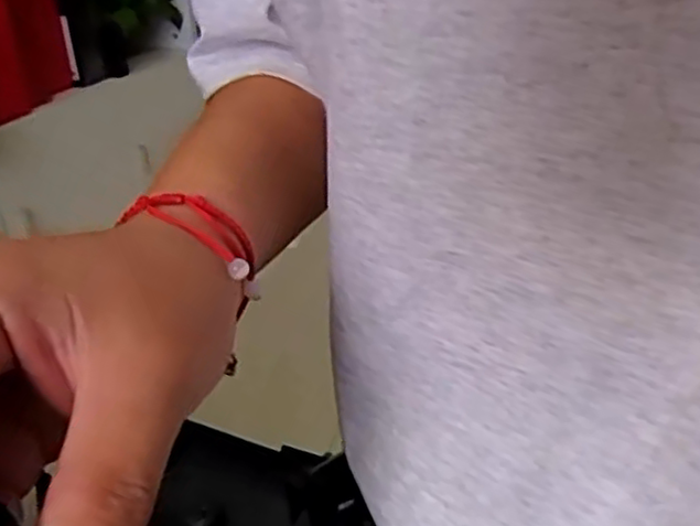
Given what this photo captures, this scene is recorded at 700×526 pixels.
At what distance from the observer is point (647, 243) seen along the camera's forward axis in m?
0.182

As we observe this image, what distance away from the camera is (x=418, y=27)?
0.702 ft

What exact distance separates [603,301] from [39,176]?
4.895ft

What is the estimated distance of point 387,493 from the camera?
0.251 m

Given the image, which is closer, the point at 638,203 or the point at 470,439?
the point at 638,203

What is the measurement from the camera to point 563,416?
0.205m

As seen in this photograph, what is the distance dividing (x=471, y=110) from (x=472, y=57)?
0.015 metres

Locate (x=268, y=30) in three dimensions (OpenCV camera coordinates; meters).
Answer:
(-0.033, -0.099, 0.313)

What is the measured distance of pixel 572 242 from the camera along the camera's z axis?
0.650 ft

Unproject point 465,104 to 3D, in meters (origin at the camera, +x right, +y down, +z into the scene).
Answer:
(0.034, -0.046, 0.212)

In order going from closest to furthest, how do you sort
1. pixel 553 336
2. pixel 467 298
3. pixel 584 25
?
pixel 584 25
pixel 553 336
pixel 467 298

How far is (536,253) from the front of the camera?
0.678ft

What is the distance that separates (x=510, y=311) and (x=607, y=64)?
0.249 feet

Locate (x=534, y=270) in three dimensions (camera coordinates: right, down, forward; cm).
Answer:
(5.3, 0.2, 20.9)

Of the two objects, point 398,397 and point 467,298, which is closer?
point 467,298

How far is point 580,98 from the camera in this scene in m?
0.186

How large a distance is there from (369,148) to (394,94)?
0.020 meters

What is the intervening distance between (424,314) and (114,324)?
4.27 inches

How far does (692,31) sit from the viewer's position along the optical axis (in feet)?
0.532

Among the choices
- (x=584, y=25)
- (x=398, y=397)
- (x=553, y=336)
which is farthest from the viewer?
(x=398, y=397)

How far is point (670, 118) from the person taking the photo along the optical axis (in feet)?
0.559

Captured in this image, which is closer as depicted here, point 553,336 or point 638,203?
point 638,203

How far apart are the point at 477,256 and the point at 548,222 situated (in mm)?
27
